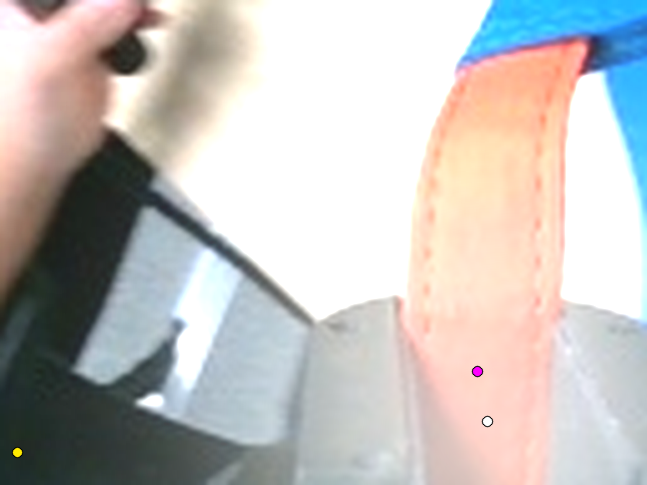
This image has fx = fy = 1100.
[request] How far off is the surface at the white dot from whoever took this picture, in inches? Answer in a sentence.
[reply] It's about 4.3 in away.
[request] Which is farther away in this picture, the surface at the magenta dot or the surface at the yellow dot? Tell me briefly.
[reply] the surface at the yellow dot
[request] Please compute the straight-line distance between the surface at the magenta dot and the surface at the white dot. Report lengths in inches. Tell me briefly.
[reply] Approximately 0.2 in.
